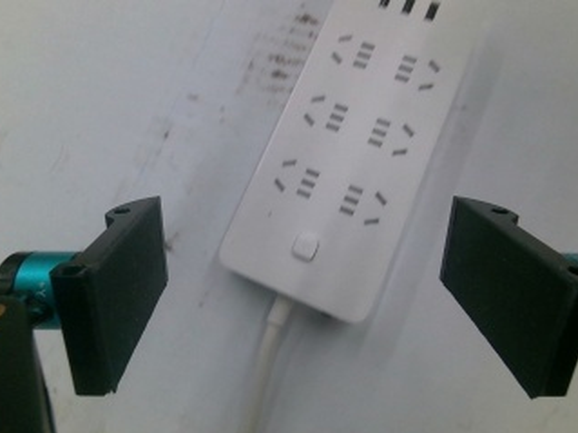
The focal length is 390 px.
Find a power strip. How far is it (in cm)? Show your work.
Pixel: (310, 240)
Edge pixels: (286, 107), (425, 169)
Apparent span = sqrt((425 - 286)^2 + (169 - 107)^2) = 152 px
True span ≈ 8.4 cm
Distance from the camera = focal length * true span / apparent span = 390 * 8.4 / 152 = 21.6 cm
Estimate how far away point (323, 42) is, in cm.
23.2
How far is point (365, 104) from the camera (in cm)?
22.0
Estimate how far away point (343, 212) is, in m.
0.208
